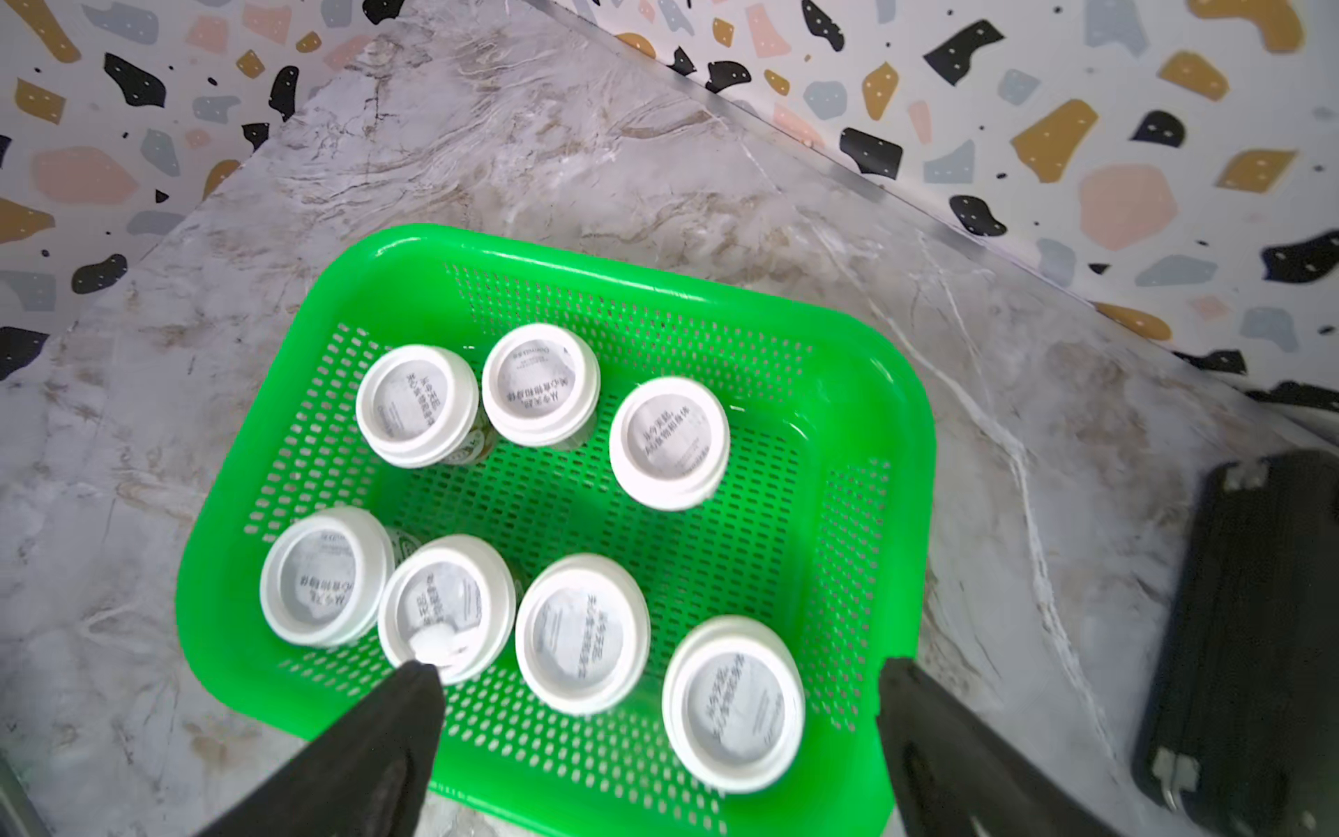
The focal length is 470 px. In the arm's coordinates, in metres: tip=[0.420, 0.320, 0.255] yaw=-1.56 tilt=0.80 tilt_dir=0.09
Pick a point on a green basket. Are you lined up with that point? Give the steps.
Green basket: pixel (802, 550)
Spot straight below the gripper: (687, 620)
Offset right in the picture ~ 0.077 m
Offset up in the picture ~ 0.042 m
Picture right, in the arm's axes = (cos(yaw), sin(yaw)) = (cos(-1.56), sin(-1.56)) = (0.011, -1.000)
Picture up, in the arm's axes = (-sin(yaw), cos(yaw)) = (1.000, 0.011)
Move = offset right * picture right + offset up * picture up = 0.077 * (0.011, -1.000) + 0.042 * (1.000, 0.011) = (0.043, -0.077) m
New position = tip + move = (0.420, 0.320) + (0.043, -0.077) = (0.463, 0.243) m
Length of the move = sqrt(0.043**2 + (-0.077)**2) = 0.088 m
Lined up (within 0.02 m)? 0.088 >= 0.02, so no
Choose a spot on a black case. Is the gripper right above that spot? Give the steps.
Black case: pixel (1215, 692)
Spot straight below the gripper: (687, 620)
Offset right in the picture ~ 0.286 m
Offset up in the picture ~ -0.028 m
Picture right, in the arm's axes = (cos(yaw), sin(yaw)) = (cos(-1.56), sin(-1.56)) = (0.011, -1.000)
Picture up, in the arm's axes = (-sin(yaw), cos(yaw)) = (1.000, 0.011)
Move = offset right * picture right + offset up * picture up = 0.286 * (0.011, -1.000) + (-0.028) * (1.000, 0.011) = (-0.025, -0.286) m
New position = tip + move = (0.420, 0.320) + (-0.025, -0.286) = (0.395, 0.034) m
Length of the move = sqrt((-0.025)**2 + (-0.286)**2) = 0.287 m
Lined up (within 0.02 m)? 0.287 >= 0.02, so no
